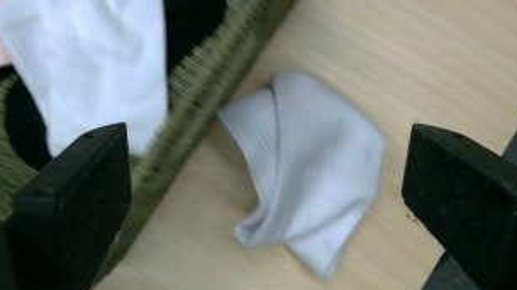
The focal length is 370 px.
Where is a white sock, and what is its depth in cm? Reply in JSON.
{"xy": [305, 173], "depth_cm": 25.9}
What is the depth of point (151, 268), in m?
0.258
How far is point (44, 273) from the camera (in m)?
0.066
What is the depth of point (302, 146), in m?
0.257
